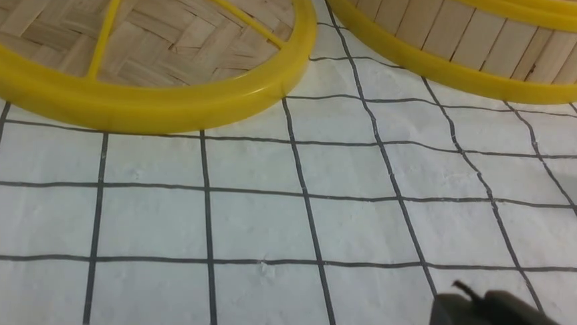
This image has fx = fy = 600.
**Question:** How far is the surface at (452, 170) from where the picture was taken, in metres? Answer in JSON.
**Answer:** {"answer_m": 0.324}

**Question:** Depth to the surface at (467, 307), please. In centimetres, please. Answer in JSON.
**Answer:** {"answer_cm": 10.9}

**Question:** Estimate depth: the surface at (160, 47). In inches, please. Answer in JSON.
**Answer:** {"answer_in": 12.1}

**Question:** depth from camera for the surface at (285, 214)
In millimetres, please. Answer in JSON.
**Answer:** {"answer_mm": 275}

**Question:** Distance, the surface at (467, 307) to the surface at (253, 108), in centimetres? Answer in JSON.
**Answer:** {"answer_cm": 22.2}

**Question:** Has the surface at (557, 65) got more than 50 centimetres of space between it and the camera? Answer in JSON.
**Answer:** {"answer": false}

